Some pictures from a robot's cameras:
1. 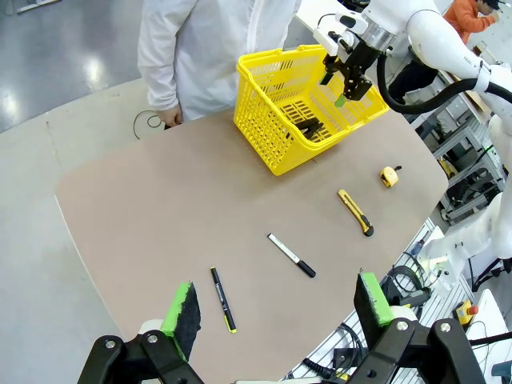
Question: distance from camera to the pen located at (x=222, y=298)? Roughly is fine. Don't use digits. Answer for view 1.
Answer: Five hundred twenty-six millimetres

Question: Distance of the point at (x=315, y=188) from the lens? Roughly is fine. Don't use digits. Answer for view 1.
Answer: Seven hundred twenty-one millimetres

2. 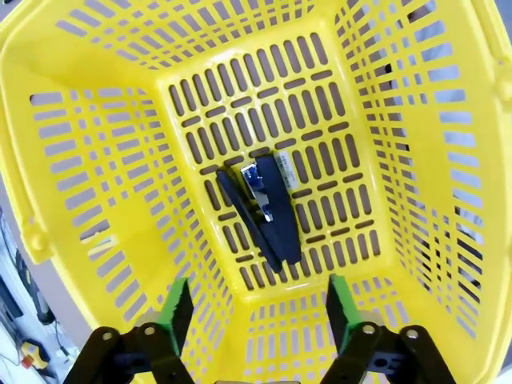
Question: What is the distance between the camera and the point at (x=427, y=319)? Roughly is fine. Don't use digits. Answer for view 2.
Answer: Two hundred twelve millimetres

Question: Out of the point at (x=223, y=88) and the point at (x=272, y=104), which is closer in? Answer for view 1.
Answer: The point at (x=272, y=104)

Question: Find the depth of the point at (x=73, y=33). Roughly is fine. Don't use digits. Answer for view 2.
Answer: One hundred thirty-eight millimetres

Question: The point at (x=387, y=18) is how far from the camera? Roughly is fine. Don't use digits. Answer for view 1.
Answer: Four hundred forty-two millimetres

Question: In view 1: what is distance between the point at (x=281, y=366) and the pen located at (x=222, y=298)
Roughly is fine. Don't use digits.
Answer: One hundred eighty-four millimetres

